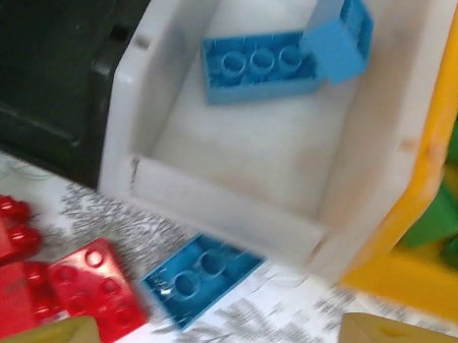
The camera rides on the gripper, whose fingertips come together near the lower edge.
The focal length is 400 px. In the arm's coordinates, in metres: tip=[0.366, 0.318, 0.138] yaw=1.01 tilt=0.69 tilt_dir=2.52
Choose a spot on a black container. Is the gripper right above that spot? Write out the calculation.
Black container: at (39, 50)
Going straight down, the gripper lands at: (207, 309)
Gap right in the picture ~ -0.098 m
Gap up in the picture ~ 0.146 m
Picture right, in the arm's axes = (cos(yaw), sin(yaw)) = (cos(1.01), sin(1.01)) = (0.532, 0.847)
Picture up, in the arm's axes = (-sin(yaw), cos(yaw)) = (-0.847, 0.532)
Move = gap right * picture right + gap up * picture up = -0.098 * (0.532, 0.847) + 0.146 * (-0.847, 0.532) = (-0.176, -0.005) m
Goal = tip + move = (0.366, 0.318) + (-0.176, -0.005) = (0.190, 0.313) m
Distance to move = sqrt((-0.176)**2 + (-0.005)**2) = 0.176 m
Lined up (within 0.02 m)? 0.176 >= 0.02, so no
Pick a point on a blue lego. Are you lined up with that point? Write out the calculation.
Blue lego: at (202, 279)
Going straight down, the gripper lands at: (207, 309)
Gap right in the picture ~ -0.003 m
Gap up in the picture ~ 0.014 m
Picture right, in the arm's axes = (cos(yaw), sin(yaw)) = (cos(1.01), sin(1.01)) = (0.532, 0.847)
Picture up, in the arm's axes = (-sin(yaw), cos(yaw)) = (-0.847, 0.532)
Move = gap right * picture right + gap up * picture up = -0.003 * (0.532, 0.847) + 0.014 * (-0.847, 0.532) = (-0.013, 0.005) m
Goal = tip + move = (0.366, 0.318) + (-0.013, 0.005) = (0.353, 0.323) m
Distance to move = sqrt((-0.013)**2 + 0.005**2) = 0.014 m
Lined up (within 0.02 m)? 0.014 < 0.02, so yes
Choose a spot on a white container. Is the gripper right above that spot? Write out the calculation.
White container: at (222, 205)
Going straight down, the gripper lands at: (207, 309)
Gap right in the picture ~ 0.007 m
Gap up in the picture ~ 0.046 m
Picture right, in the arm's axes = (cos(yaw), sin(yaw)) = (cos(1.01), sin(1.01)) = (0.532, 0.847)
Picture up, in the arm's axes = (-sin(yaw), cos(yaw)) = (-0.847, 0.532)
Move = gap right * picture right + gap up * picture up = 0.007 * (0.532, 0.847) + 0.046 * (-0.847, 0.532) = (-0.035, 0.030) m
Goal = tip + move = (0.366, 0.318) + (-0.035, 0.030) = (0.331, 0.348) m
Distance to move = sqrt((-0.035)**2 + 0.030**2) = 0.046 m
Lined up (within 0.02 m)? 0.046 >= 0.02, so no
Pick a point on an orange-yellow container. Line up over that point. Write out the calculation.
Orange-yellow container: at (449, 91)
Going straight down, the gripper lands at: (207, 309)
Gap right in the picture ~ 0.095 m
Gap up in the picture ~ 0.083 m
Picture right, in the arm's axes = (cos(yaw), sin(yaw)) = (cos(1.01), sin(1.01)) = (0.532, 0.847)
Picture up, in the arm's axes = (-sin(yaw), cos(yaw)) = (-0.847, 0.532)
Move = gap right * picture right + gap up * picture up = 0.095 * (0.532, 0.847) + 0.083 * (-0.847, 0.532) = (-0.020, 0.125) m
Goal = tip + move = (0.366, 0.318) + (-0.020, 0.125) = (0.346, 0.443) m
Distance to move = sqrt((-0.020)**2 + 0.125**2) = 0.127 m
Lined up before the move (within 0.02 m)? 0.127 >= 0.02, so no
